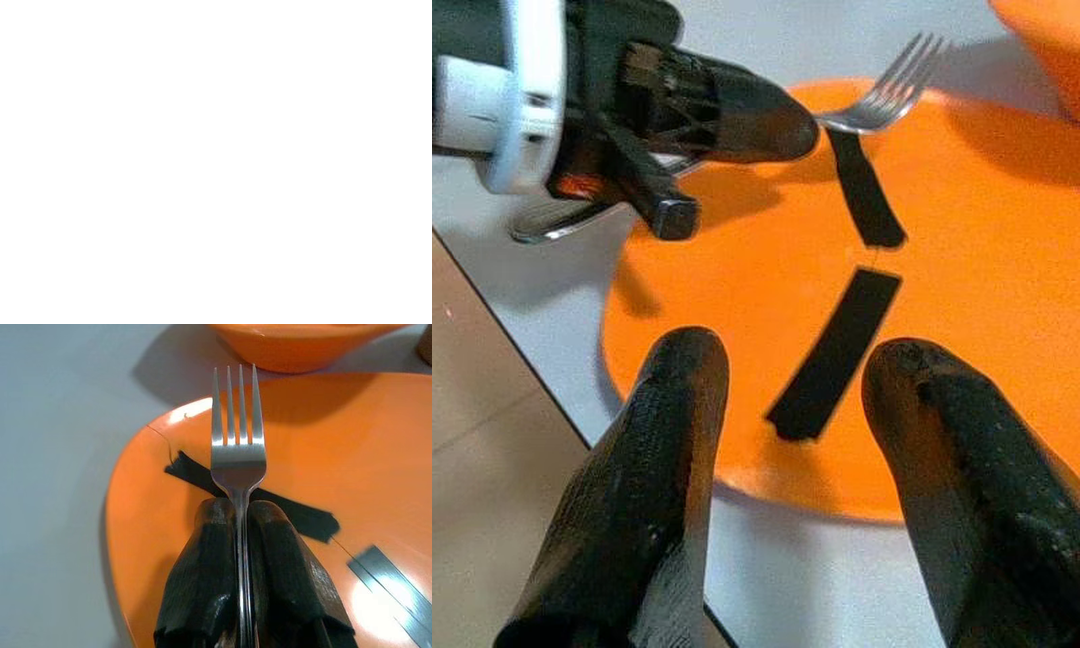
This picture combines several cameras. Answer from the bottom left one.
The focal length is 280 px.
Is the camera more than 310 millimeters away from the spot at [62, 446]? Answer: No.
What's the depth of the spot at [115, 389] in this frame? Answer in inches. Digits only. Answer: 8.1
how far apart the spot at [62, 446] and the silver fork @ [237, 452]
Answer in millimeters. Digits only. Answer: 119
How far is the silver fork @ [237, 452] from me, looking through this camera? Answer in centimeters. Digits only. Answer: 12.5
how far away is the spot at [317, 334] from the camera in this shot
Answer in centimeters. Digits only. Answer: 13.3
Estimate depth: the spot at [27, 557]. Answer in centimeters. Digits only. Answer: 13.4
